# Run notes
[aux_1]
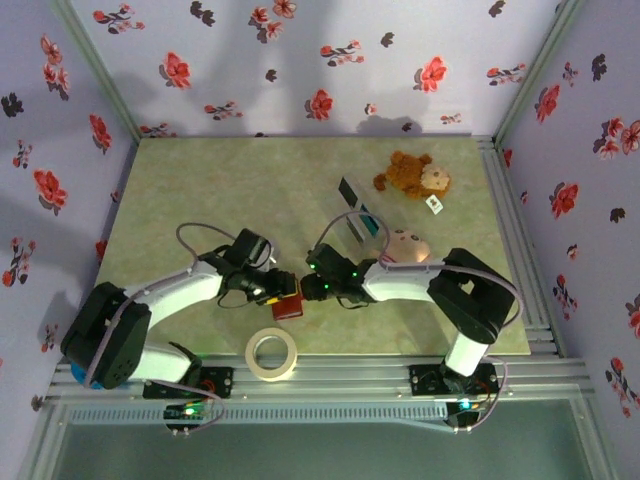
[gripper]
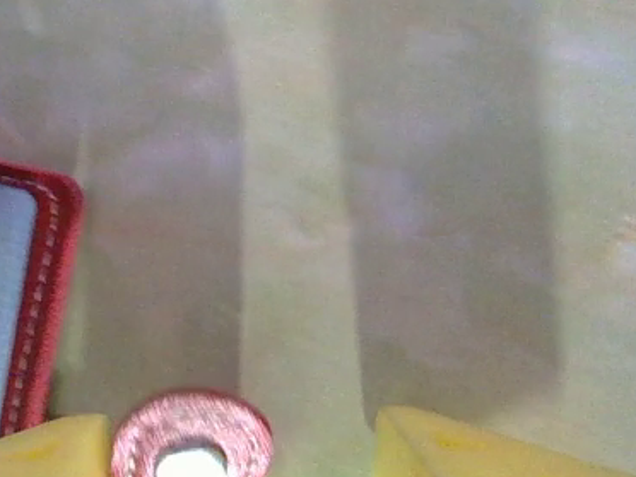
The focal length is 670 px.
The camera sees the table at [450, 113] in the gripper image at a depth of 97 mm.
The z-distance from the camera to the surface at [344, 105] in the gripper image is 100 mm.
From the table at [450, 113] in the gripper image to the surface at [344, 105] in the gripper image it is 15 mm.
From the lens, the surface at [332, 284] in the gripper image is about 101 mm away.
